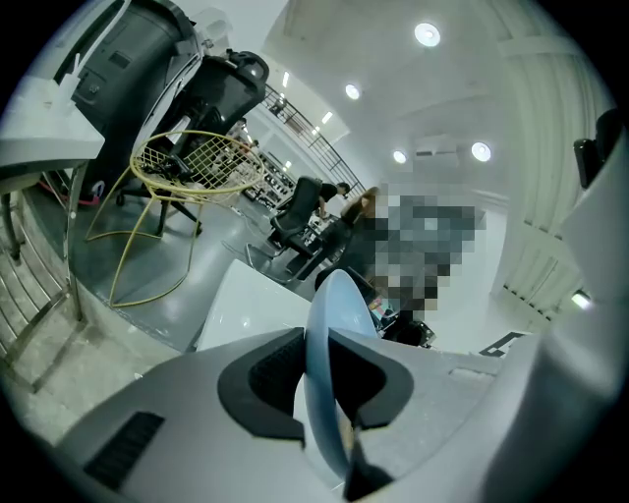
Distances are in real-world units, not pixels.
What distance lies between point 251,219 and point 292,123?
4425 millimetres

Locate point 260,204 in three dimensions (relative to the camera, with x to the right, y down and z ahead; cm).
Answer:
(-159.8, -150.4, 431.9)

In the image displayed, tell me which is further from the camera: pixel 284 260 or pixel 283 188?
pixel 283 188

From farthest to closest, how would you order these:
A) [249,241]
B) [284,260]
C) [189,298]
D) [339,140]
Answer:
1. [339,140]
2. [284,260]
3. [249,241]
4. [189,298]

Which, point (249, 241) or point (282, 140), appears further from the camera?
point (282, 140)

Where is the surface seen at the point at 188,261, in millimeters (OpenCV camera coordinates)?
(-771, 51, 763)

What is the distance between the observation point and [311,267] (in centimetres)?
160.7

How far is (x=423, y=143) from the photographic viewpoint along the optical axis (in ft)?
10.645

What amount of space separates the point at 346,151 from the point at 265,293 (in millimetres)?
6371

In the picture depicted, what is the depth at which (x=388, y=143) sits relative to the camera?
4342 millimetres

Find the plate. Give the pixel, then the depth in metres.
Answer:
(324, 372), 0.078 metres

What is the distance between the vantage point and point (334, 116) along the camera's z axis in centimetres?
432.2

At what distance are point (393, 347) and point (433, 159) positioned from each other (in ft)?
19.353

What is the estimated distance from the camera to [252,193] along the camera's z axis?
4.117 meters

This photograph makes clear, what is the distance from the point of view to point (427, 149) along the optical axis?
10.089 feet

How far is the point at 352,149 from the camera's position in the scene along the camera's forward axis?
16.469ft

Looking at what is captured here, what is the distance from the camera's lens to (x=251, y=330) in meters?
0.220

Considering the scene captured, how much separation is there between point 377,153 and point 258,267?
623.6 cm
